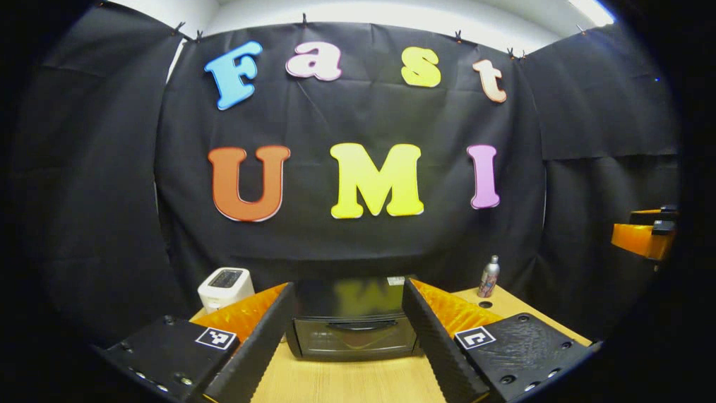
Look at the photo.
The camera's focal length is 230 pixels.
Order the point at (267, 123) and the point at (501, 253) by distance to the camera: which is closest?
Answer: the point at (267, 123)
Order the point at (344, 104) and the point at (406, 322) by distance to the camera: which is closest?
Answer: the point at (406, 322)
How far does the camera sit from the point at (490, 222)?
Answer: 835 millimetres
